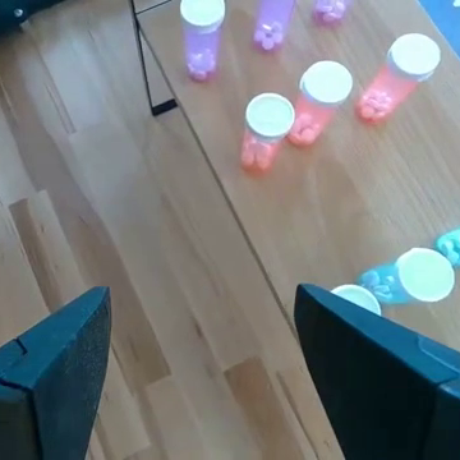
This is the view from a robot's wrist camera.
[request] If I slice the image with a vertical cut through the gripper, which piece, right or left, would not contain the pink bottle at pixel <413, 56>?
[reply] left
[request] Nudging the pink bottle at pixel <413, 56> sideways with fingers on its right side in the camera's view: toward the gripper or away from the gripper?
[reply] toward the gripper
